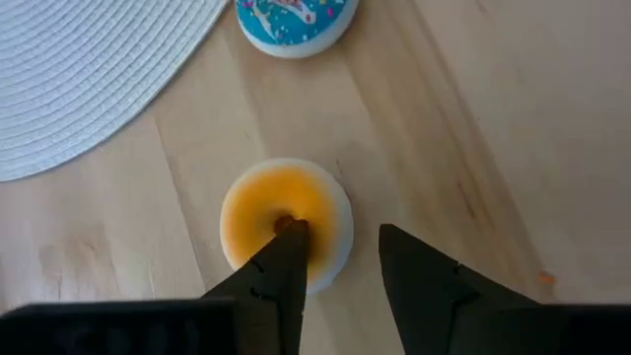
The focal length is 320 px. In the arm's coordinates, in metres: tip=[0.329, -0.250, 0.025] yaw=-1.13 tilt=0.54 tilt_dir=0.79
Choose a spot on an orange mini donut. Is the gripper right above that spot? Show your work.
Orange mini donut: pixel (286, 187)
Going straight down, the gripper lands at: (347, 236)
Offset right in the image ≈ -0.020 m
Offset up in the image ≈ 0.016 m
Image right, in the arm's axes = (cos(yaw), sin(yaw)) = (cos(-1.13), sin(-1.13)) = (0.427, -0.904)
Image up, in the arm's axes = (-sin(yaw), cos(yaw)) = (0.904, 0.427)
Move = offset right · image right + offset up · image up = -0.020 · (0.427, -0.904) + 0.016 · (0.904, 0.427) = (0.006, 0.025) m
Goal = tip + move = (0.329, -0.250) + (0.006, 0.025) = (0.335, -0.225) m
Length of the move = √(0.006² + 0.025²) = 0.026 m
Lined up (within 0.02 m)? 0.026 ≥ 0.02, so no
